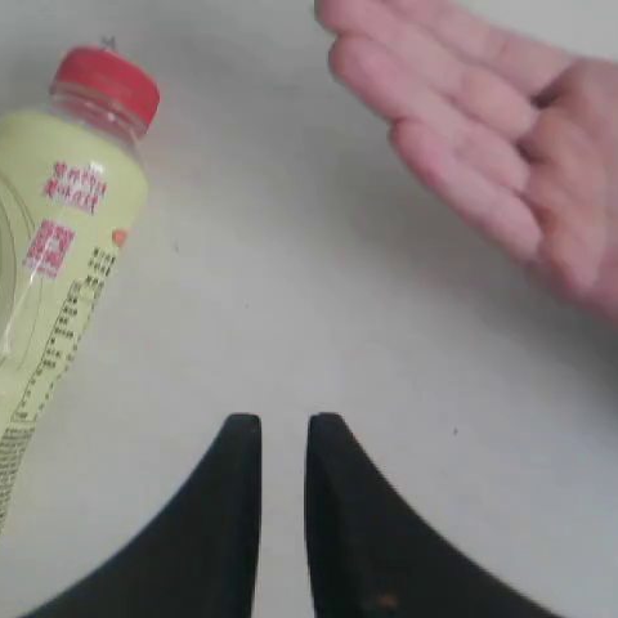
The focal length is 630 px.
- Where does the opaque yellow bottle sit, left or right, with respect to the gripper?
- left
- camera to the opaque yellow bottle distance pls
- 215 mm
